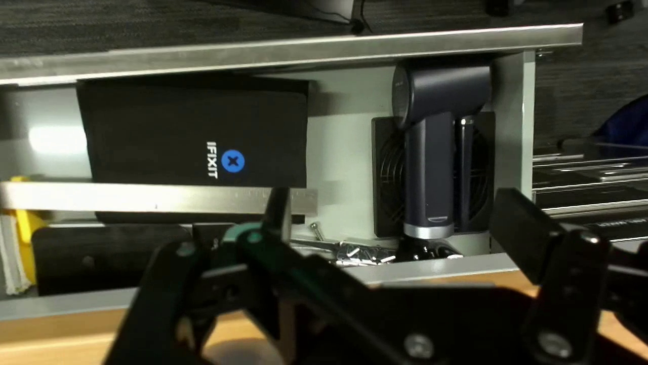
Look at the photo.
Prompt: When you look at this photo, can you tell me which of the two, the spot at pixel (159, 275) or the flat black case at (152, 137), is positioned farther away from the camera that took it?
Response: the flat black case at (152, 137)

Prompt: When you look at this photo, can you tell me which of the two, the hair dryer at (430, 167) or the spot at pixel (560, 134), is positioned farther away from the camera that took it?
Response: the spot at pixel (560, 134)

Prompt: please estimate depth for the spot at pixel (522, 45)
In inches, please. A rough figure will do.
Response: 13 in

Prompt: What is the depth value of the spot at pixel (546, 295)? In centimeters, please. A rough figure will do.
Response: 8 cm

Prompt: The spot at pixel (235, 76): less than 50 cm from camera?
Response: yes

